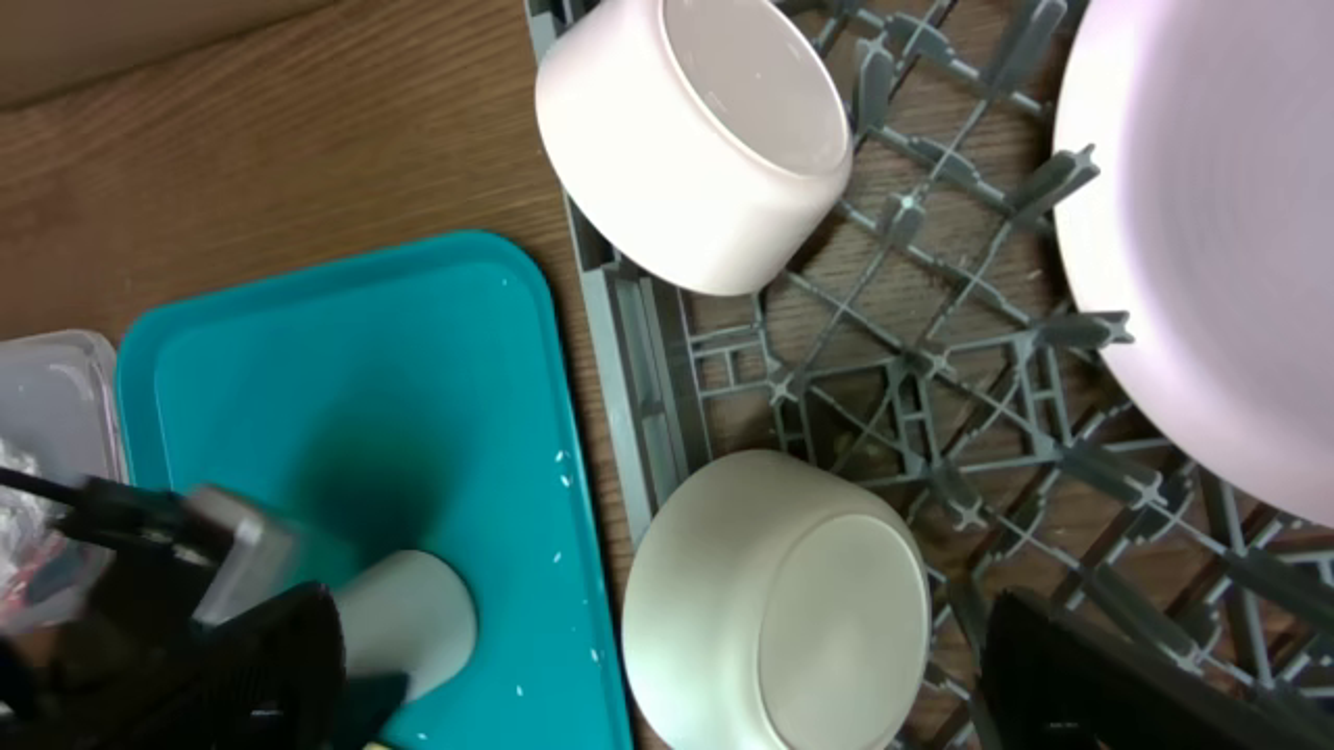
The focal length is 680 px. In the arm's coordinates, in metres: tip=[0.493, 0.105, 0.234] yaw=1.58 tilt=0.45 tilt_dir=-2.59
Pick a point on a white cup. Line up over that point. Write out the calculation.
White cup: pixel (776, 617)
Going straight down, the gripper lands at: (781, 427)
Gap right in the image ≈ 0.008 m
Gap up in the image ≈ -0.045 m
Image right, in the arm's axes = (cos(yaw), sin(yaw)) = (cos(1.58), sin(1.58)) = (-0.009, 1.000)
Image up, in the arm's axes = (-sin(yaw), cos(yaw)) = (-1.000, -0.009)
Move = gap right × image right + gap up × image up = 0.008 × (-0.009, 1.000) + (-0.045) × (-1.000, -0.009) = (0.045, 0.008) m
New position = tip + move = (0.493, 0.105) + (0.045, 0.008) = (0.538, 0.113) m
Length of the move = √(0.045² + 0.008²) = 0.046 m
Lined up already (within 0.02 m)? 0.046 ≥ 0.02, so no
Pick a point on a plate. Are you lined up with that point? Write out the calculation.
Plate: pixel (1197, 92)
Going straight down, the gripper lands at: (781, 427)
Gap right in the image ≈ 0.133 m
Gap up in the image ≈ 0.119 m
Image right, in the arm's axes = (cos(yaw), sin(yaw)) = (cos(1.58), sin(1.58)) = (-0.009, 1.000)
Image up, in the arm's axes = (-sin(yaw), cos(yaw)) = (-1.000, -0.009)
Move = gap right × image right + gap up × image up = 0.133 × (-0.009, 1.000) + 0.119 × (-1.000, -0.009) = (-0.120, 0.132) m
New position = tip + move = (0.493, 0.105) + (-0.120, 0.132) = (0.373, 0.237) m
Length of the move = √((-0.120)² + 0.132²) = 0.178 m
Lined up (within 0.02 m)? 0.178 ≥ 0.02, so no
